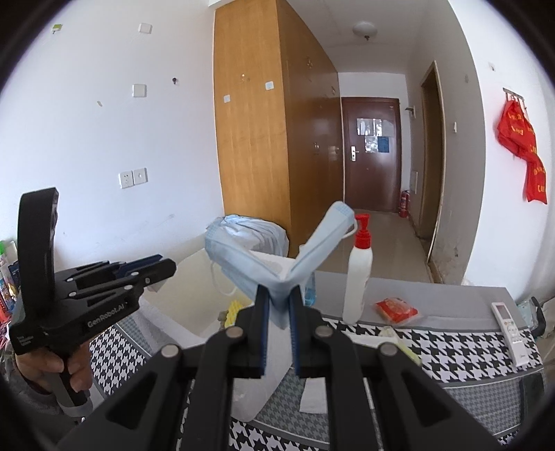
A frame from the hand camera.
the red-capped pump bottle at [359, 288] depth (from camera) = 32.4 cm
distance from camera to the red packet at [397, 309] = 33.8 cm
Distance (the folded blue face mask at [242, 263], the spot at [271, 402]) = 23.4 cm
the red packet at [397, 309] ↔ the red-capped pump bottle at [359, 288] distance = 10.5 cm
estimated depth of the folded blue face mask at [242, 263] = 12.5 cm
